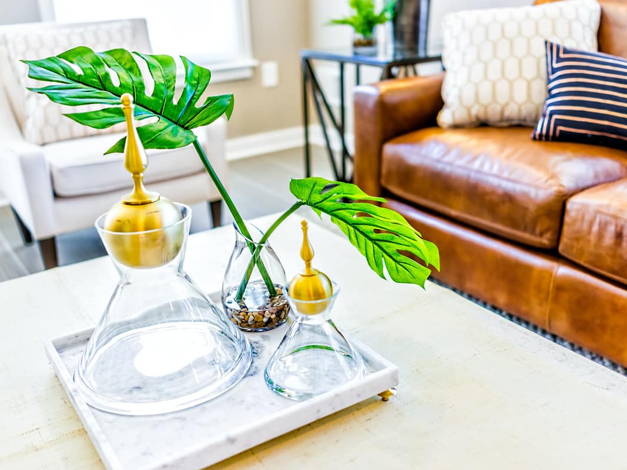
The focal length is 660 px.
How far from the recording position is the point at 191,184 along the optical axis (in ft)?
7.01

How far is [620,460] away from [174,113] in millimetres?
665

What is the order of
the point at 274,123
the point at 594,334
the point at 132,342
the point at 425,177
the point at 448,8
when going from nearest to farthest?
the point at 132,342 < the point at 594,334 < the point at 425,177 < the point at 448,8 < the point at 274,123

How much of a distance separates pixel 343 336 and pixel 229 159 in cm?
255

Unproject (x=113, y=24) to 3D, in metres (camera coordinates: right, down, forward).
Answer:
(-0.71, -0.75, 2.33)

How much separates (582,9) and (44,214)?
1.64 meters

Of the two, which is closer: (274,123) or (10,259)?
(10,259)

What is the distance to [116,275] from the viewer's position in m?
1.17

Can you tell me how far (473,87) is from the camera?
72.8 inches

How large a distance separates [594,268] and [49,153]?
1.57m

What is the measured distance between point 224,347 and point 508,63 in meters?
1.34

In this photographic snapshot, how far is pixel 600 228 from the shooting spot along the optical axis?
1.34 metres

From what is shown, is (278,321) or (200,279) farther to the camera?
(200,279)

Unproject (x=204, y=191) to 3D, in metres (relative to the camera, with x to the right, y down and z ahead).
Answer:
(-0.36, -0.14, 2.18)

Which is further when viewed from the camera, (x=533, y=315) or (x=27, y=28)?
(x=27, y=28)

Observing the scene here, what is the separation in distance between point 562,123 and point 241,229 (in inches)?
42.3

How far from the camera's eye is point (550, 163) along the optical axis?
152 cm

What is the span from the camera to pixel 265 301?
0.94 m

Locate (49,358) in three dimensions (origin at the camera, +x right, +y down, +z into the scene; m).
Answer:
(-0.35, 0.16, 0.88)

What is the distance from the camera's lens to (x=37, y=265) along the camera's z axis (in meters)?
2.14

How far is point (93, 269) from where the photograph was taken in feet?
3.92

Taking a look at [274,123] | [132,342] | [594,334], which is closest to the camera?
[132,342]

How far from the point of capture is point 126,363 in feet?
2.65
